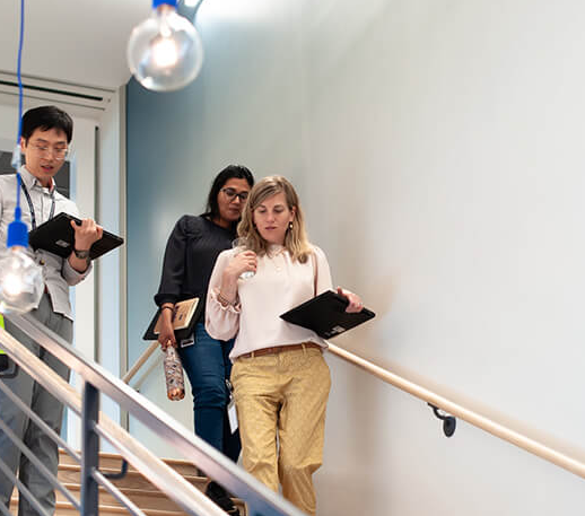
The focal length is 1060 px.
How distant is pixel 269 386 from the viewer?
362cm

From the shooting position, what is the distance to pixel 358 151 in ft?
14.2

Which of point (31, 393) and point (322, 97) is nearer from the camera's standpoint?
point (31, 393)

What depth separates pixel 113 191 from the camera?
23.4 ft

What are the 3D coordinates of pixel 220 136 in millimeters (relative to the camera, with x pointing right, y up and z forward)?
(-389, 662, 5766)

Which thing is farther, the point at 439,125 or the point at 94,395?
the point at 439,125

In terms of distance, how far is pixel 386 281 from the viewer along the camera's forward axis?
13.3 feet

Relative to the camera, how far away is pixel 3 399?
348 centimetres

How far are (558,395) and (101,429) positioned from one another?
1.45 metres

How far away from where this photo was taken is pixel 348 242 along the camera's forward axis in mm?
4368

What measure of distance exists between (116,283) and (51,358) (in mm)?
3385

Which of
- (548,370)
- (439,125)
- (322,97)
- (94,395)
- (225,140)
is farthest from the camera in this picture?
(225,140)

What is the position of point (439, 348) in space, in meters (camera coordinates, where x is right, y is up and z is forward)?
(0.51, -0.31, 3.68)

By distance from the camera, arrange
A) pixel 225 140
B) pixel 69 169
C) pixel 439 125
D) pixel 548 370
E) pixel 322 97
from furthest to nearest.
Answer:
pixel 69 169 → pixel 225 140 → pixel 322 97 → pixel 439 125 → pixel 548 370

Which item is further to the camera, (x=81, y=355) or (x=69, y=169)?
(x=69, y=169)

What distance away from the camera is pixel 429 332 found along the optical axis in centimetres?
375

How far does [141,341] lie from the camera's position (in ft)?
21.7

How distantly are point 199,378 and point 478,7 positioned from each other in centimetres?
177

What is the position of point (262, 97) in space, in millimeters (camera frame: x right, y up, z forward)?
(-148, 793, 5254)

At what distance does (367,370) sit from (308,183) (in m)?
1.13

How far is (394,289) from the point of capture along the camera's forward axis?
13.1ft

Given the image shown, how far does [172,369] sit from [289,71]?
5.25 ft

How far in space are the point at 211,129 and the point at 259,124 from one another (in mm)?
698
